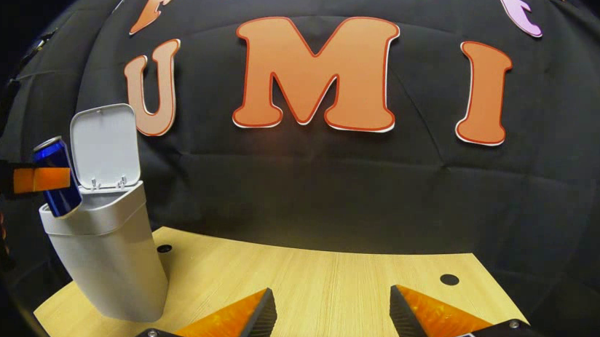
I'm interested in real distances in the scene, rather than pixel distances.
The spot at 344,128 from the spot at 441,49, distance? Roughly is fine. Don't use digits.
Three hundred eleven millimetres.
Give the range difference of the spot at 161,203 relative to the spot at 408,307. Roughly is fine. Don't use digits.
Five hundred eighty-seven millimetres.
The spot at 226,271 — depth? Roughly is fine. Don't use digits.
Five hundred fifteen millimetres.
